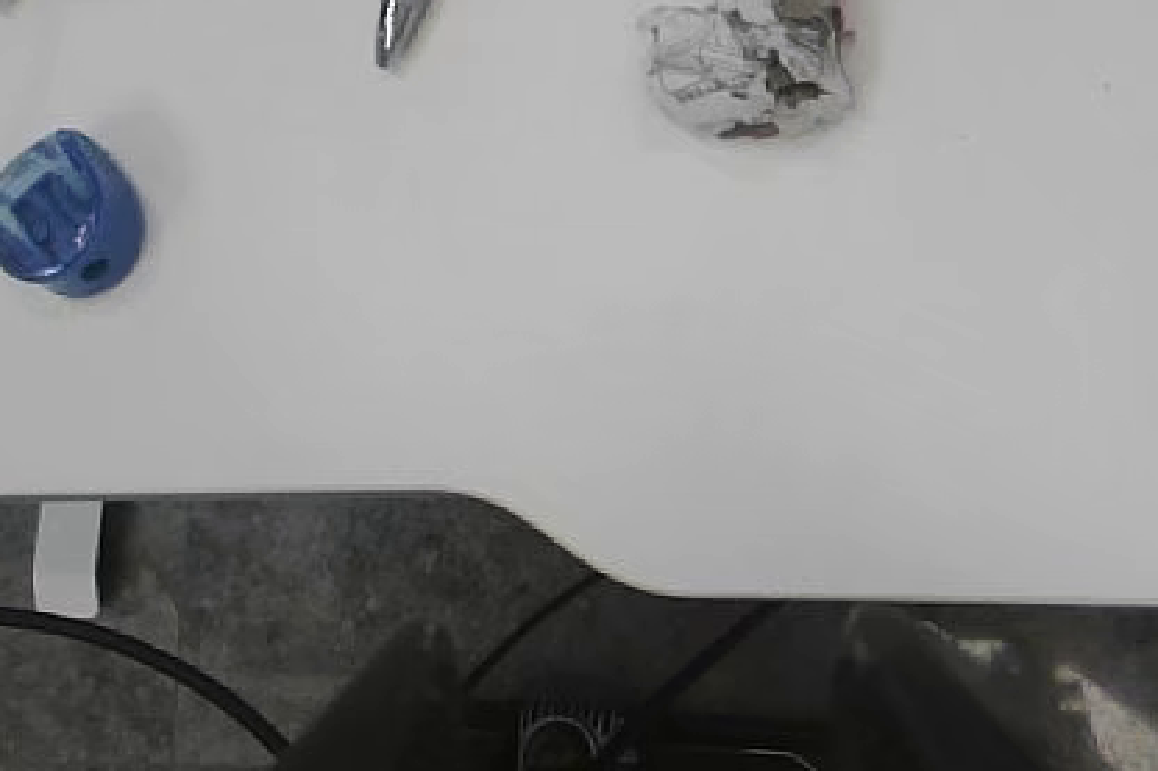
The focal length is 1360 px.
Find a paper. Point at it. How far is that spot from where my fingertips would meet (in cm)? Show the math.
Where the fingertips would meet: at (637, 653), depth ≈ 12.1 cm
Paper: at (747, 65), depth ≈ 30.1 cm
Forward = object depth - fingertip depth = 30.1 - 12.1 = 18.0 cm
Right of the fingertips ≈ 2.2 cm
Down from the fingertips ≈ -9.2 cm
Distance = sqrt(forward^2 + right^2 + down^2) = sqrt(18.0^2 + 2.2^2 + (-9.2)^2) = 20.3 cm
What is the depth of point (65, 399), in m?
0.362
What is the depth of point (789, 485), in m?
0.308
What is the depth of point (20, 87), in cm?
38.6
